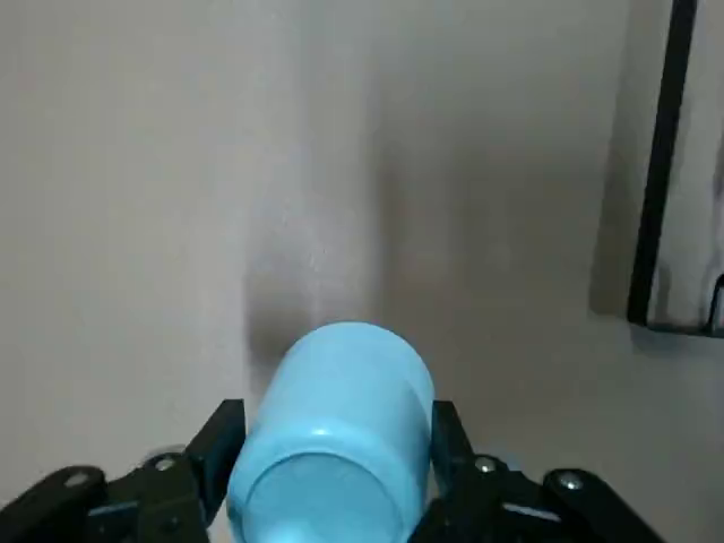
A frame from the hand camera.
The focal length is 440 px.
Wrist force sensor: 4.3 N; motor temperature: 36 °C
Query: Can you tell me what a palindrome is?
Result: A palindrome is a word or phrase that reads the same forwards and backwards, such as "level".
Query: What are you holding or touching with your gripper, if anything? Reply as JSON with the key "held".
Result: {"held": "light blue cup"}
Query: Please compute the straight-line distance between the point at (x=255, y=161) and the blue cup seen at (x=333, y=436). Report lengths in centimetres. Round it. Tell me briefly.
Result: 12 cm or so.
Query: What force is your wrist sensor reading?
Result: My wrist force sensor is reading 4.3 N.
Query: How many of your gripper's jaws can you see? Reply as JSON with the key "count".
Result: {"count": 2}
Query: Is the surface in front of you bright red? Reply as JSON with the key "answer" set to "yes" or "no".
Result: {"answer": "no"}
